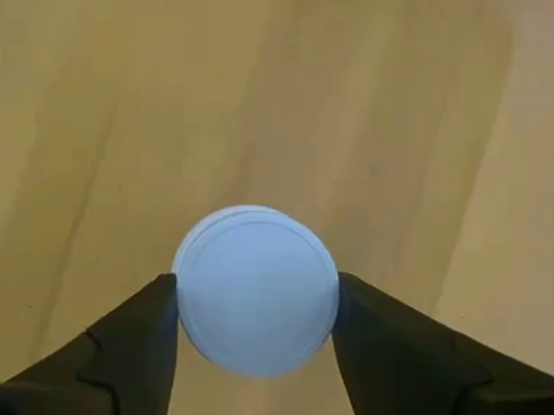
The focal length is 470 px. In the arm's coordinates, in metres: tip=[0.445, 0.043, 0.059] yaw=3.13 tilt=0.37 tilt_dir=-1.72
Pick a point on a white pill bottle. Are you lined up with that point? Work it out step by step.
White pill bottle: at (255, 291)
Where the gripper would land: (257, 292)
Gap right in the image ~ -0.001 m
Gap up in the image ~ 0.002 m
Image right, in the arm's axes = (cos(yaw), sin(yaw)) = (cos(3.13), sin(3.13)) = (-1.000, 0.012)
Image up, in the arm's axes = (-sin(yaw), cos(yaw)) = (-0.012, -1.000)
Move = gap right * image right + gap up * image up = -0.001 * (-1.000, 0.012) + 0.002 * (-0.012, -1.000) = (0.001, -0.002) m
Target = tip + move = (0.445, 0.043) + (0.001, -0.002) = (0.446, 0.041) m
Length of the move = sqrt(0.001**2 + (-0.002)**2) = 0.002 m
Lined up (within 0.02 m)? 0.002 < 0.02, so yes
